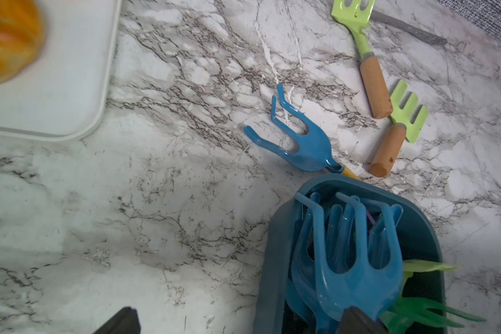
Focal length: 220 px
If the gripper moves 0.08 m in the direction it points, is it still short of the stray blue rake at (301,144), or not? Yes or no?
yes
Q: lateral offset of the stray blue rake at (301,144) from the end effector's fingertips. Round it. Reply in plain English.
I'd say 0.07 m to the right.
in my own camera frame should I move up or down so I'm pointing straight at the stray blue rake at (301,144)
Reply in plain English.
Should be up.
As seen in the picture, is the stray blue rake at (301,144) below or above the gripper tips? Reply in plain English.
The stray blue rake at (301,144) appears above the gripper tips in the picture.
